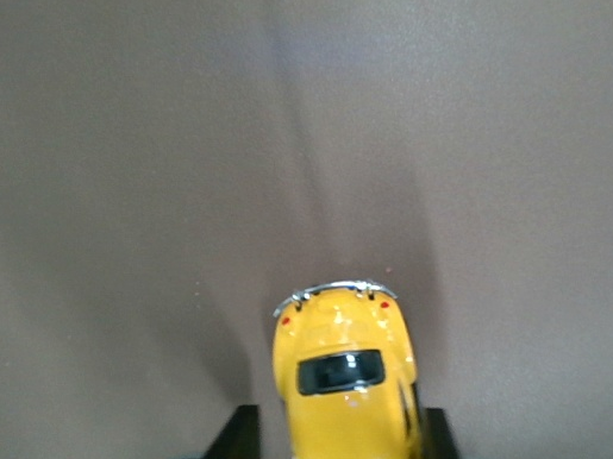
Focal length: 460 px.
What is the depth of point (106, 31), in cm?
14.8
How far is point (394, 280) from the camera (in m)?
0.162
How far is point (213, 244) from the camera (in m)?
0.159
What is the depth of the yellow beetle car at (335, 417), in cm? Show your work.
Actual span ≈ 3.9 cm
Edge pixels: (288, 422), (417, 409)
Apparent span = sqrt((417 - 288)^2 + (422 - 409)^2) = 130 px
Depth = focal length * actual span / apparent span = 460 * 3.9 / 130 = 13.8 cm
